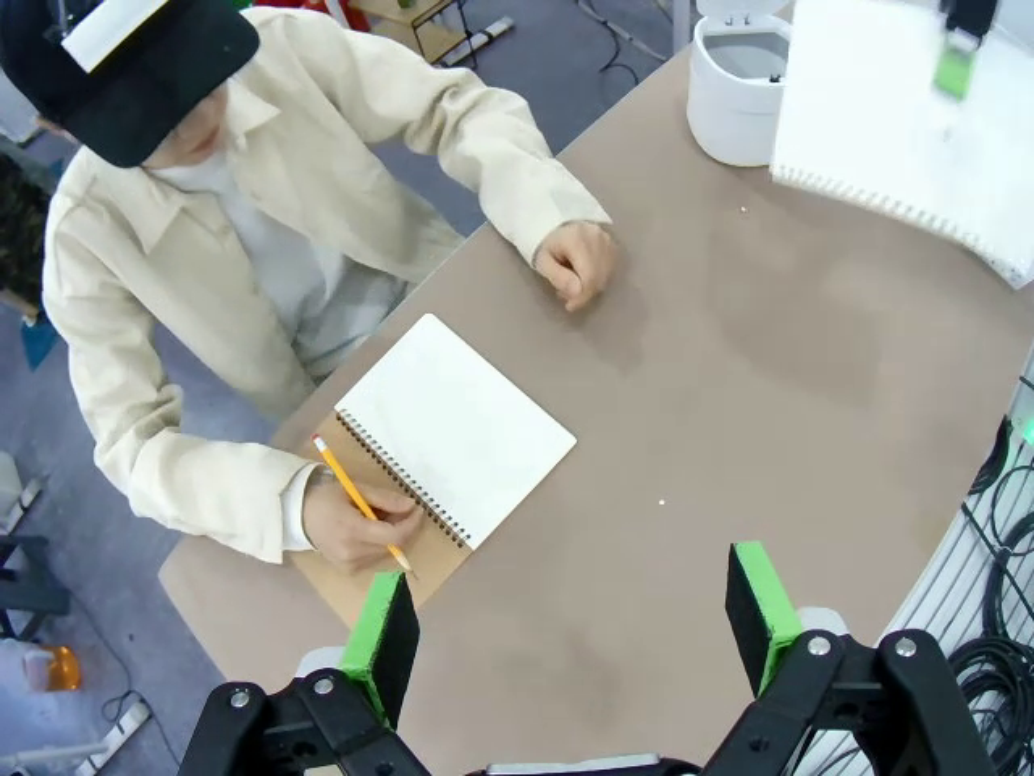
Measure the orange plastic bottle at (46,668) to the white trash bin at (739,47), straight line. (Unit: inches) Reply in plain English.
The orange plastic bottle at (46,668) and the white trash bin at (739,47) sit about 86.1 inches from each other.
